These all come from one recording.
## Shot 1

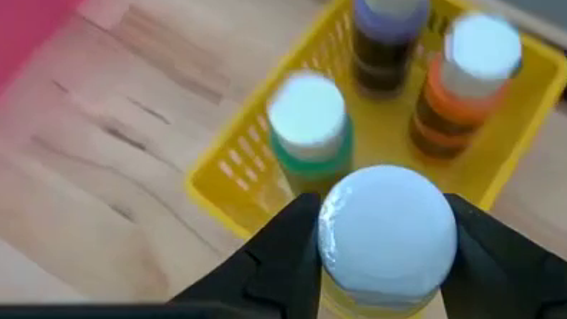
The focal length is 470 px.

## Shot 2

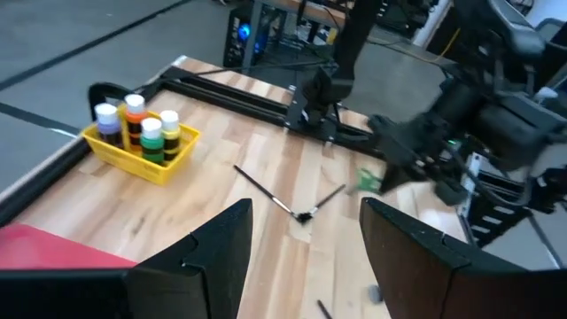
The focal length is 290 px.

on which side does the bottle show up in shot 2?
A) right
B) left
B) left
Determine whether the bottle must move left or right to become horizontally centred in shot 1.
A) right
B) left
B) left
